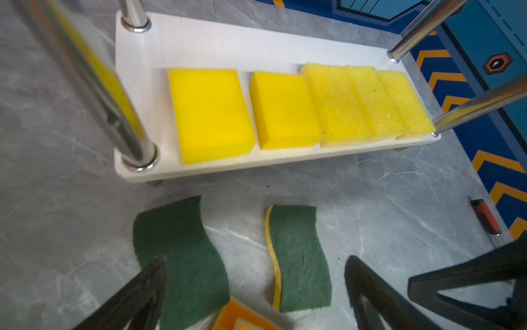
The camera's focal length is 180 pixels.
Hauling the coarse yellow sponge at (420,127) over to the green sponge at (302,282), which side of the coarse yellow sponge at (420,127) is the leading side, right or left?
left
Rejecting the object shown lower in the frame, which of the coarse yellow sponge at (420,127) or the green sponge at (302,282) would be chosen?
the coarse yellow sponge
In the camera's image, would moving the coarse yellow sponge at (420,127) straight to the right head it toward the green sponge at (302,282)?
no
